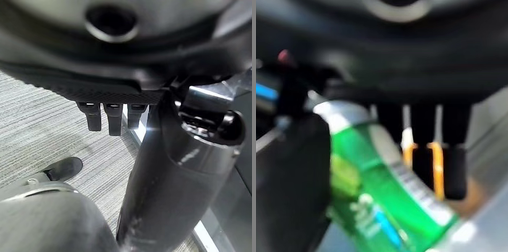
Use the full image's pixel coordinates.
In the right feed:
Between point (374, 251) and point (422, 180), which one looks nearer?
point (374, 251)

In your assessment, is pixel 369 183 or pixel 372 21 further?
pixel 369 183

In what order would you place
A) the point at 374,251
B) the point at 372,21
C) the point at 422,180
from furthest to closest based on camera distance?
the point at 422,180 > the point at 374,251 > the point at 372,21

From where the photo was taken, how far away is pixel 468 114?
0.384 feet

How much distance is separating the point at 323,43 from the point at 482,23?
3.4 centimetres

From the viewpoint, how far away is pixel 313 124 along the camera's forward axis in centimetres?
6.0

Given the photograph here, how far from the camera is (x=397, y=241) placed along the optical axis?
0.070 m

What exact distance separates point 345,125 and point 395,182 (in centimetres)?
2.7

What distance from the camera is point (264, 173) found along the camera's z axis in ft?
0.170

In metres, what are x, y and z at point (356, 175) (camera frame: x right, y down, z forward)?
(-0.008, 0.016, 0.074)

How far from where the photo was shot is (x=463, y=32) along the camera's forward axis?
47 mm

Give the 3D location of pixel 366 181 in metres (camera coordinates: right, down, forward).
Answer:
(-0.005, 0.018, 0.073)

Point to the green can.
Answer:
(385,214)

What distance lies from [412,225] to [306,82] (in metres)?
0.055

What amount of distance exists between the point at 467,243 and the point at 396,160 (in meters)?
0.039

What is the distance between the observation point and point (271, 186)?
0.174 feet

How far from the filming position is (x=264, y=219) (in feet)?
0.177

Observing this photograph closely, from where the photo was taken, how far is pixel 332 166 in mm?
75
